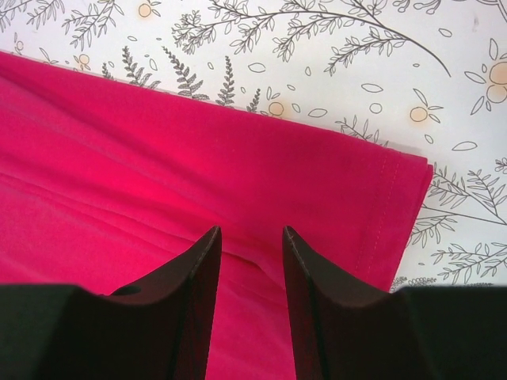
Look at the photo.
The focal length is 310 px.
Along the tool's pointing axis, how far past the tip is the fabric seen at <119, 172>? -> approx. 6.8 cm
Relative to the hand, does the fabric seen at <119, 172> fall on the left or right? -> left
